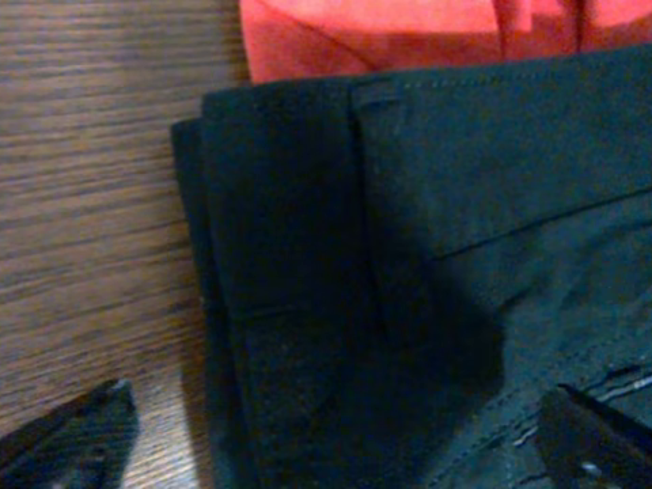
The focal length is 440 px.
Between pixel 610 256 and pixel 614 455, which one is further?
pixel 610 256

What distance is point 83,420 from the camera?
0.08m

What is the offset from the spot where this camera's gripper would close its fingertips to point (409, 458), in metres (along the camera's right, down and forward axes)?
(0.020, 0.022, 0.021)

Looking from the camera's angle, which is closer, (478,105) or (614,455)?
(614,455)

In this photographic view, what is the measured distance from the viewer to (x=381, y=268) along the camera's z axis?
114mm

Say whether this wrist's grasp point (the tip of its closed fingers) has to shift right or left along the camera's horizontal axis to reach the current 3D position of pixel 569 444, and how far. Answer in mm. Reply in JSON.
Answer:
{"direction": "right", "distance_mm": 45}

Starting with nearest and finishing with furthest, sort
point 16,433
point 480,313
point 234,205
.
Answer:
point 16,433
point 234,205
point 480,313

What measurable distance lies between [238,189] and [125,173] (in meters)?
0.03

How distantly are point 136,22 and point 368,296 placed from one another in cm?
8.8

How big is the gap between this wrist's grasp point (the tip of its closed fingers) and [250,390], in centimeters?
2.3

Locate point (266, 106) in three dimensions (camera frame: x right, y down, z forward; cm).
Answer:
(-1.4, -3.2, 10.2)

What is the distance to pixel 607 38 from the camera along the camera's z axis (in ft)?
0.43

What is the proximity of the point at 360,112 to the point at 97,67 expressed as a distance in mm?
62

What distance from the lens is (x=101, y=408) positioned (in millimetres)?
82

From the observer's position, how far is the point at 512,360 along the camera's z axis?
127 mm

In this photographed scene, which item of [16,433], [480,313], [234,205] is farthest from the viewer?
[480,313]

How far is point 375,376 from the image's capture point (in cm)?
11.4

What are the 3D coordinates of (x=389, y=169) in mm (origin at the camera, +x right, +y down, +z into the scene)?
(16, -19, 111)

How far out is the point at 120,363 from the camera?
102 mm

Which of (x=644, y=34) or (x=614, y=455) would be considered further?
(x=644, y=34)

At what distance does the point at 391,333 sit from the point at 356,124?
0.05 metres

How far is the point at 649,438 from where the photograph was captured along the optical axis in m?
0.07

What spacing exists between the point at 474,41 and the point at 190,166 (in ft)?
0.28

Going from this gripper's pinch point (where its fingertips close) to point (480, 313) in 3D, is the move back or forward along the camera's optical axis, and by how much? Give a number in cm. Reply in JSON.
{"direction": "forward", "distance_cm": 2.8}

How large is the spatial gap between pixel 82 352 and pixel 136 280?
19 mm

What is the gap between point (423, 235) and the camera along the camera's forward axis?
115 millimetres

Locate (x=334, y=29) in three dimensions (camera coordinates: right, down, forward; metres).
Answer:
(0.002, -0.054, 0.109)
